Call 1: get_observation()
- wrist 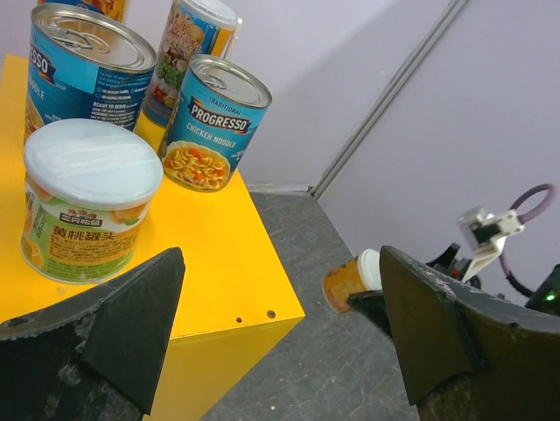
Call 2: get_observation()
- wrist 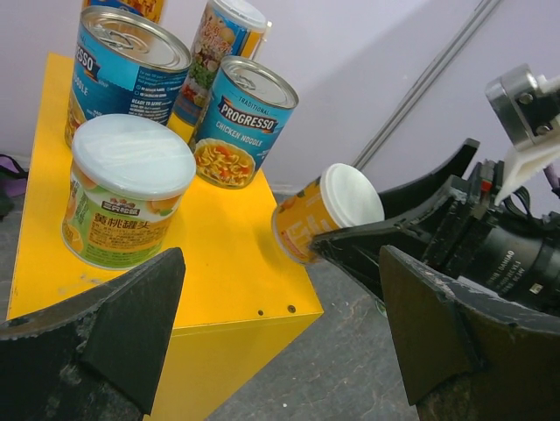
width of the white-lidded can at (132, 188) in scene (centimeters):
6.7
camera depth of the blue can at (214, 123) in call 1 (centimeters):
31.0
